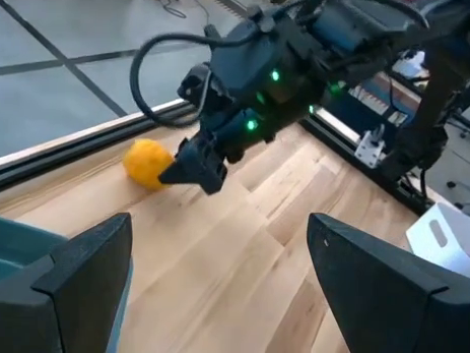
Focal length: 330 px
Q1. How much space is there between your fingertips and the orange-yellow round fruit at x=147, y=160 (centimetres)? Round it. Spell it out.
A1. Thirty-one centimetres.

